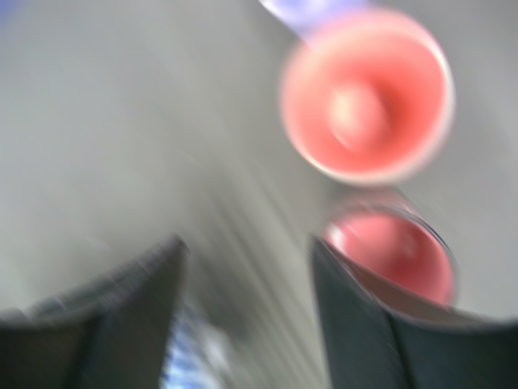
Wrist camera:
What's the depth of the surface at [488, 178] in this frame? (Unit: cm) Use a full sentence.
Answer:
Seen from the camera, the surface at [488, 178] lies at a depth of 28 cm.
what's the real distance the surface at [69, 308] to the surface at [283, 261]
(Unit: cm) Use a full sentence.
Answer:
The distance from the surface at [69, 308] to the surface at [283, 261] is 28 cm.
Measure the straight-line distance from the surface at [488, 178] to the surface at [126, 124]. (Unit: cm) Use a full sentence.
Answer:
The segment joining the surface at [488, 178] and the surface at [126, 124] has a length of 36 cm.
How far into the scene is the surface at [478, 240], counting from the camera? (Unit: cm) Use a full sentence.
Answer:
From the lens, the surface at [478, 240] is about 29 cm away.
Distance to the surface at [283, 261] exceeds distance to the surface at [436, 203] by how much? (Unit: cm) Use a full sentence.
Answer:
The range offset of the surface at [283, 261] beyond the surface at [436, 203] is 5 cm.
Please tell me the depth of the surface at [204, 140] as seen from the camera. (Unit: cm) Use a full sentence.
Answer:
Relative to the camera, the surface at [204, 140] sits at a depth of 35 cm.
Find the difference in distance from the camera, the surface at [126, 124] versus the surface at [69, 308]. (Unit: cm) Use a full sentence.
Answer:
The difference in camera distance, the surface at [126, 124] minus the surface at [69, 308], is 30 cm.
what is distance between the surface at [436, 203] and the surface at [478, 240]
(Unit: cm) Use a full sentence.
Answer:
As the crow flies, the surface at [436, 203] to the surface at [478, 240] is 5 cm.
